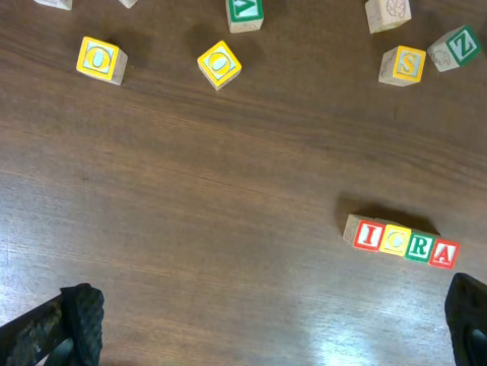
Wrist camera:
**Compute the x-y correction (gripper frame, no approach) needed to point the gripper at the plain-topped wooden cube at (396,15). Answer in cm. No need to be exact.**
Right: 13 centimeters, up: 8 centimeters

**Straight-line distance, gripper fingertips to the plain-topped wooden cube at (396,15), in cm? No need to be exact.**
32 centimeters

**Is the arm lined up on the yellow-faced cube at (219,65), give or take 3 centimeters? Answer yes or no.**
No

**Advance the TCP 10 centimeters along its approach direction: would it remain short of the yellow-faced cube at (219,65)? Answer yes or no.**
Yes

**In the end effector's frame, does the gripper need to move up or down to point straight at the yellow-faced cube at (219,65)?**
Up

